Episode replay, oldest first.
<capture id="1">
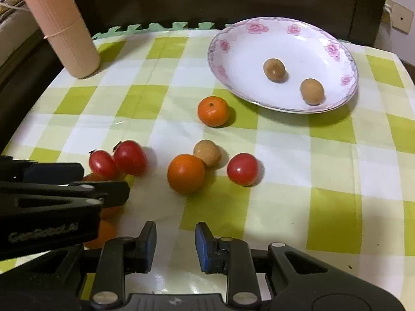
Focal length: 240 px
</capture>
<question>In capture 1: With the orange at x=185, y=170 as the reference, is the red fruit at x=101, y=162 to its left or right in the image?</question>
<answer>Left</answer>
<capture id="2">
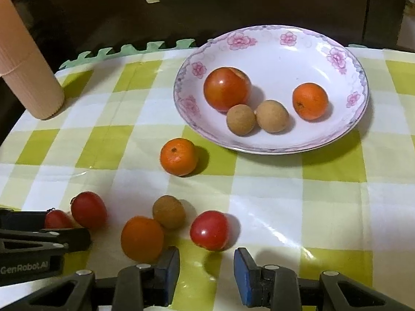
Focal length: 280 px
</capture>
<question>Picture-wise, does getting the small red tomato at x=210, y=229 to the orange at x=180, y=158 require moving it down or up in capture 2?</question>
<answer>Up</answer>
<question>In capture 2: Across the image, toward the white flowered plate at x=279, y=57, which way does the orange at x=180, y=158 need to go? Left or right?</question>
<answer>Right</answer>
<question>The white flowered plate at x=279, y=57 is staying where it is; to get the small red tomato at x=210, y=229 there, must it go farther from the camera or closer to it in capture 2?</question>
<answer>Farther</answer>
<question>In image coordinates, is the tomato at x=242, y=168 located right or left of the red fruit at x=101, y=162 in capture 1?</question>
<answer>Right</answer>
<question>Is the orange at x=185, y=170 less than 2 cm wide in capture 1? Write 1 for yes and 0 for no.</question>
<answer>0</answer>
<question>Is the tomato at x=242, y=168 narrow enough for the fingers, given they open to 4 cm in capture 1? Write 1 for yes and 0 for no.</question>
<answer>1</answer>
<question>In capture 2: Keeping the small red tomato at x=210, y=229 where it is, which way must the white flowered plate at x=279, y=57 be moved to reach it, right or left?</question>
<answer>Left</answer>
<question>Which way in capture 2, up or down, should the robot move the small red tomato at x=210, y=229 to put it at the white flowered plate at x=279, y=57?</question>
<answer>Up</answer>
